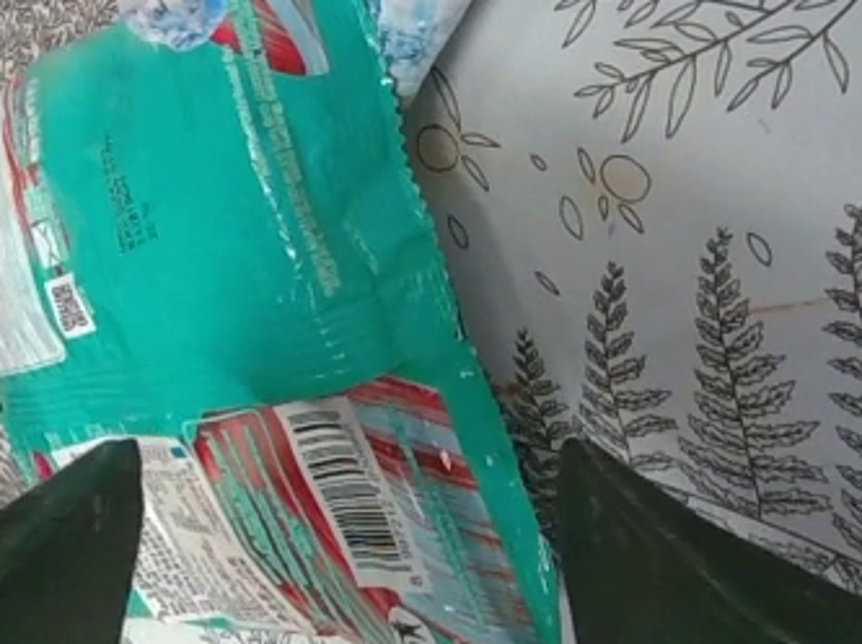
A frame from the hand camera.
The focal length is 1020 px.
Measured sideways from the fingers, the position of the teal bag at pixel (195, 262) is 2.5 centimetres to the left.
The forward offset of the teal bag at pixel (195, 262) from the gripper's fingertips along the approach axis is 3.5 centimetres.
